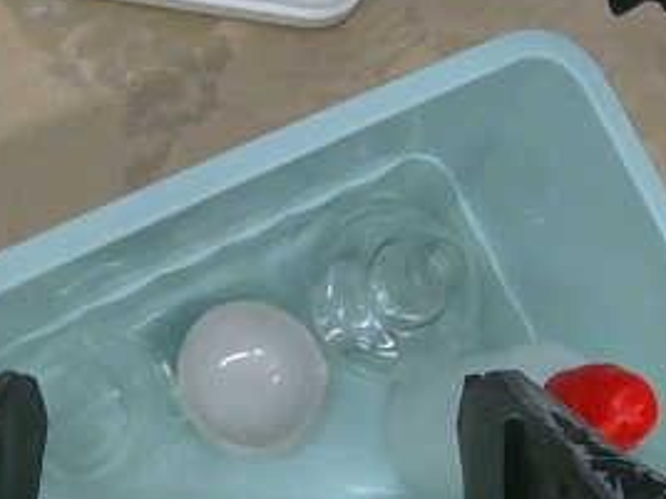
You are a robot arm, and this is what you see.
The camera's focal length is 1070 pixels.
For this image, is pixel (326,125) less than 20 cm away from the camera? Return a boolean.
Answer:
false
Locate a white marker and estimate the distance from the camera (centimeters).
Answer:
The camera can't see the white marker from here.
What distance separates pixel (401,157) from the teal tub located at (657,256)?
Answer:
12.6 cm or so.
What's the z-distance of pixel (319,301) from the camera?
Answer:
About 46.3 cm from the camera.
